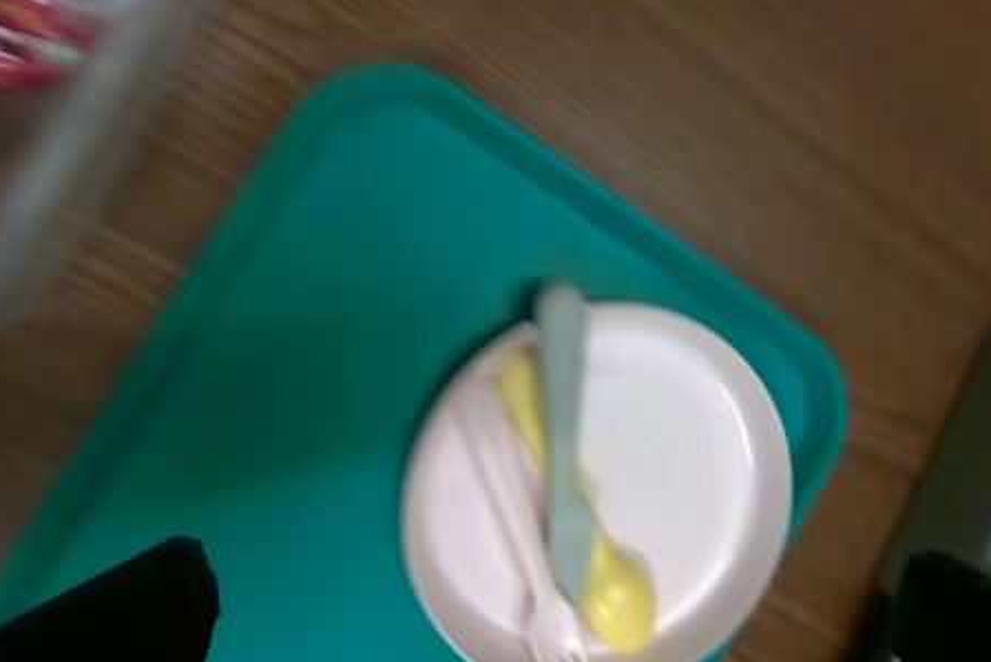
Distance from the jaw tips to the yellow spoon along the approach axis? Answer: 17.9 cm.
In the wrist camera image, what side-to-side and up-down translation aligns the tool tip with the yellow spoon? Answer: Right: 3.2 cm, then down: 20.2 cm.
